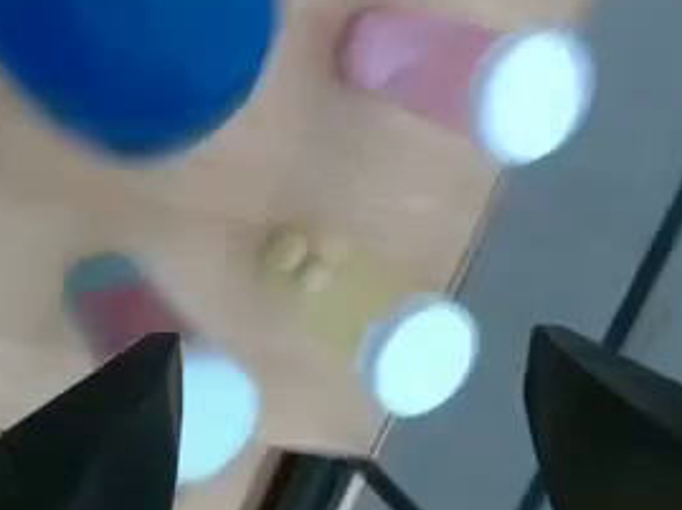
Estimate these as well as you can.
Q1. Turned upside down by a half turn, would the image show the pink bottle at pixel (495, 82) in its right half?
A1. no

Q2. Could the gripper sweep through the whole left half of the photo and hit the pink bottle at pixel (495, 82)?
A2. no

